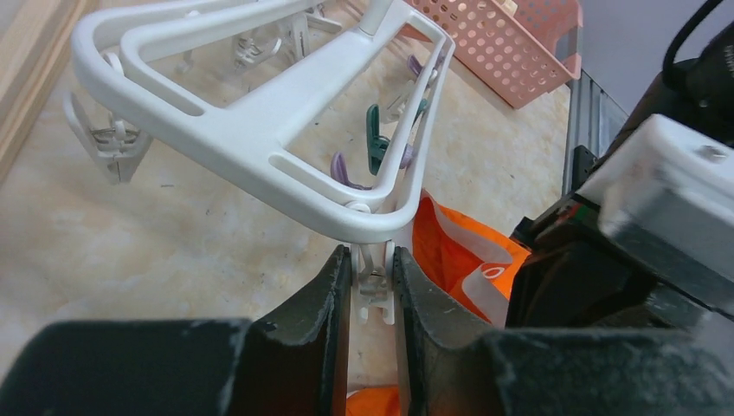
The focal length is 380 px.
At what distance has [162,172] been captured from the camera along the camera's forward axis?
245 mm

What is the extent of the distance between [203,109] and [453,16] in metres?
0.395

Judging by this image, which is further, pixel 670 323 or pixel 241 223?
pixel 241 223

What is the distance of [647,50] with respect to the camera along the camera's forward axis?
621 millimetres

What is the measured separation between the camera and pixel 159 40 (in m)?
0.138

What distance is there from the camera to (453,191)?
0.383 meters

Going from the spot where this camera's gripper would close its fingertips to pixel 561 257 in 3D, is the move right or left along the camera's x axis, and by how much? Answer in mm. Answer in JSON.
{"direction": "right", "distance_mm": 82}

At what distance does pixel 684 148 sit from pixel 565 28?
53.6cm

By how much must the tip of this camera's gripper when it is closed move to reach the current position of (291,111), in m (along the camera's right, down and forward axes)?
(-0.034, -0.060, 0.007)

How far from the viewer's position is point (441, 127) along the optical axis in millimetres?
413

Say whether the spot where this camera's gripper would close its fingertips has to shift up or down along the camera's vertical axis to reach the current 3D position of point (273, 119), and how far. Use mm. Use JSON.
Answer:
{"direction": "up", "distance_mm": 54}

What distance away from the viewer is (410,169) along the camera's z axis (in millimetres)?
166

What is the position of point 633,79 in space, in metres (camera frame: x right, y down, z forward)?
(0.465, -0.229, 0.661)

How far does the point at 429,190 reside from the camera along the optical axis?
36.6 cm

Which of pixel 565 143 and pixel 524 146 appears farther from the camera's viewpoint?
pixel 565 143

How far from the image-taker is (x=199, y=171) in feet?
0.846

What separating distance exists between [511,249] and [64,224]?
298 mm

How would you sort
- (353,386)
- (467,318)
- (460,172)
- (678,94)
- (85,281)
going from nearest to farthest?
(467,318) < (678,94) < (85,281) < (353,386) < (460,172)

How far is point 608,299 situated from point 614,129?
2.037 feet

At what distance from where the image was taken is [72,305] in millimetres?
197

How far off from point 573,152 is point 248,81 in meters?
0.462

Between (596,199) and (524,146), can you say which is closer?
(596,199)

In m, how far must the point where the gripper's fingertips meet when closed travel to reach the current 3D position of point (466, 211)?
0.252

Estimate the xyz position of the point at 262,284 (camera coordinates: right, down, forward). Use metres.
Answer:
(-0.074, 0.052, 0.252)

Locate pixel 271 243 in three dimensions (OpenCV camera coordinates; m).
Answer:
(-0.072, 0.026, 0.265)

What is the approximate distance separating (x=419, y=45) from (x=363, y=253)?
0.365 metres

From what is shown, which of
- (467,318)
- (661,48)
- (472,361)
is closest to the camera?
(472,361)
